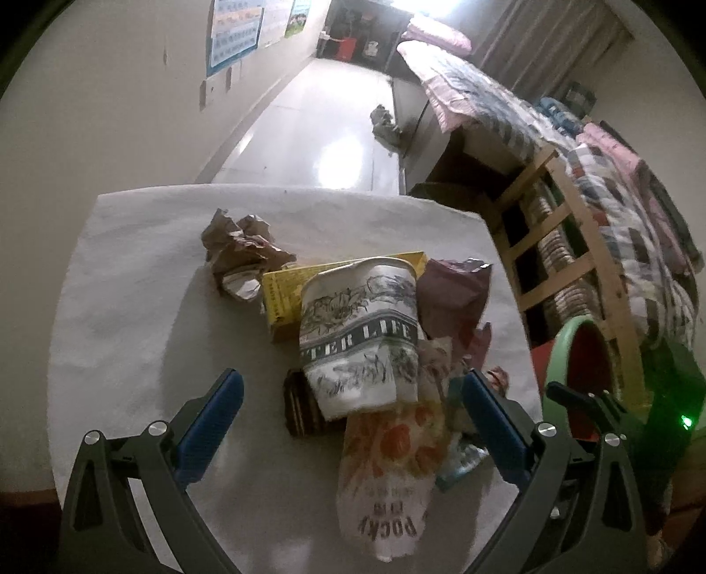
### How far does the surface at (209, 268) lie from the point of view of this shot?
Approx. 0.218 metres.

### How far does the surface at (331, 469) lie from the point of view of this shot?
Approx. 0.179 metres.

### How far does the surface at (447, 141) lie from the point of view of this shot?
Approx. 0.670 metres.

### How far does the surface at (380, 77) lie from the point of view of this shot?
Approx. 1.745 metres.

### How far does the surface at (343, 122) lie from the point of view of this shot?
Approx. 1.198 metres.

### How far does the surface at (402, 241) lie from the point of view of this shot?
Approx. 0.295 metres.

